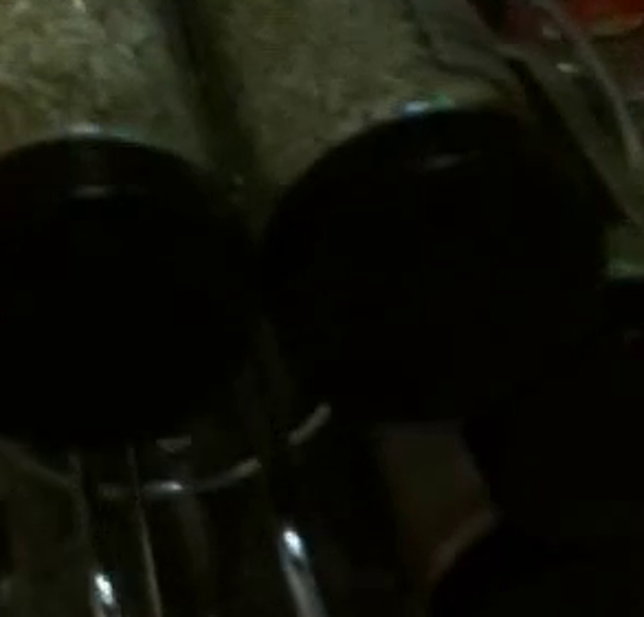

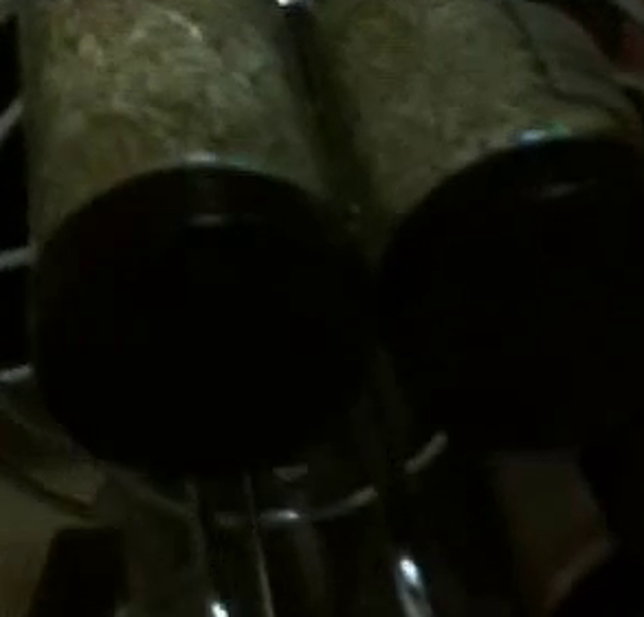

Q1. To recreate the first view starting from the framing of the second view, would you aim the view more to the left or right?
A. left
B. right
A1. B

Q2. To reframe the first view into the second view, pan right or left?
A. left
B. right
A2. A

